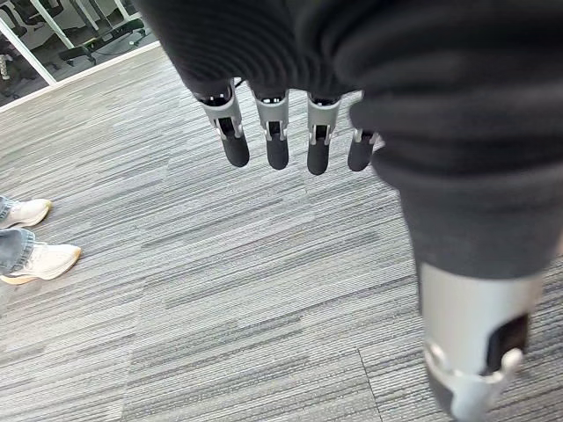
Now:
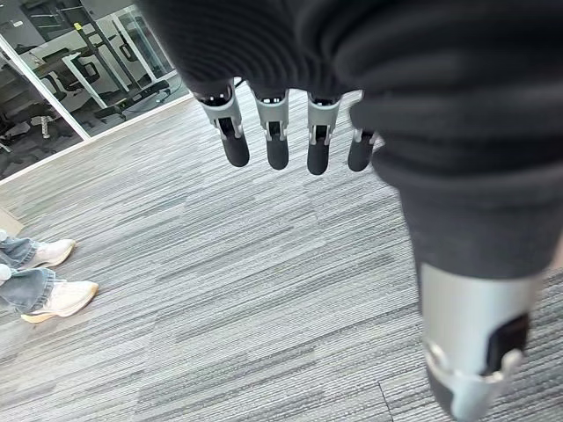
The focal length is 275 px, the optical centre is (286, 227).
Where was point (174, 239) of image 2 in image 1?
[158, 204]
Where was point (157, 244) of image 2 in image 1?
[139, 209]
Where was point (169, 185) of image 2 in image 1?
[149, 144]
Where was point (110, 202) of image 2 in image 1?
[85, 159]
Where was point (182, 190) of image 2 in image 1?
[164, 151]
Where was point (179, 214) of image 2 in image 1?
[162, 178]
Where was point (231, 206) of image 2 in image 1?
[218, 172]
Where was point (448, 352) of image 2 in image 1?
on the gripper
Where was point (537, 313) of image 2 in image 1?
hidden
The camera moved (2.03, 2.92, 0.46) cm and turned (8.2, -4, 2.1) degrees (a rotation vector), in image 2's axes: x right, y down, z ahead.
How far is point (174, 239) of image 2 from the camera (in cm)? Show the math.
Same point in image 1: (158, 204)
Lens distortion: small
Without the rotation = (158, 204) rotated by (-8.2, 4, -2.1) degrees = (181, 248)
Shift in y = 248 - 239 = 9 px, too small to triangulate
Depth ≈ 84.4 cm
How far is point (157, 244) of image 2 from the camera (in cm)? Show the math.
Same point in image 1: (139, 209)
Lens distortion: small
Without the rotation = (139, 209) rotated by (-8.2, 4, -2.1) degrees = (163, 253)
Shift in y = 253 - 244 = 9 px, too small to triangulate
Depth ≈ 85.6 cm
